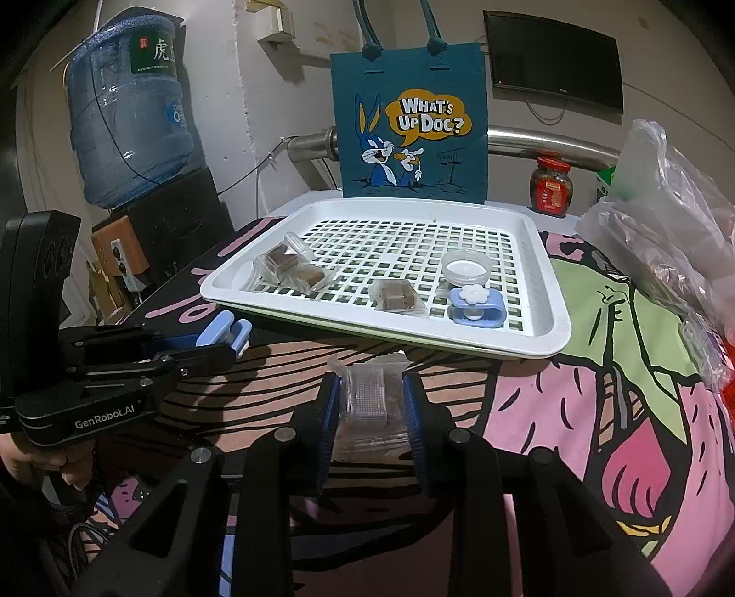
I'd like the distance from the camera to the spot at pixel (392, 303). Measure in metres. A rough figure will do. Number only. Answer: 0.20
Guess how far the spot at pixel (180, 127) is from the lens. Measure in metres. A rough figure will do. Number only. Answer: 0.36
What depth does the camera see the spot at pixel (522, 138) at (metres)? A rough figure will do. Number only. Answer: 0.40
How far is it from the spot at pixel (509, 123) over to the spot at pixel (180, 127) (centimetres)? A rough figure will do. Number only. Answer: 148
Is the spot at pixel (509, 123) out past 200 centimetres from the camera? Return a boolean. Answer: False
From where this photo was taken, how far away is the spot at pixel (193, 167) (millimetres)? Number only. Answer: 474
